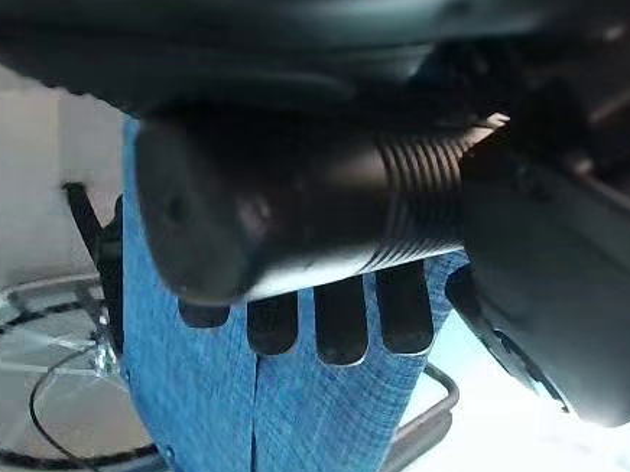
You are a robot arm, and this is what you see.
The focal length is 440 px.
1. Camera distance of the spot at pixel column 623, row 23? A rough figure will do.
53mm
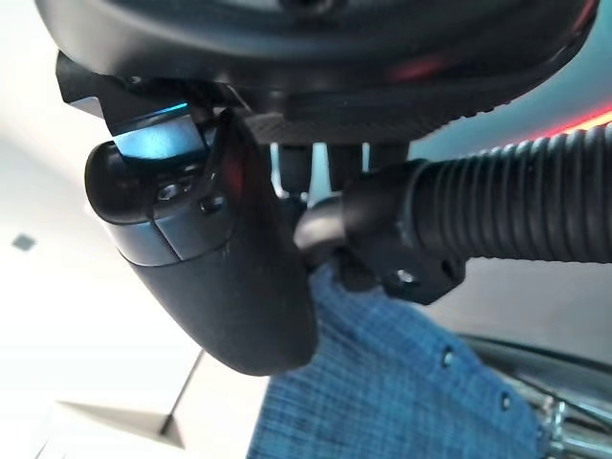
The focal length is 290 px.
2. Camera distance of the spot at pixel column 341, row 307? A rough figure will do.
124mm
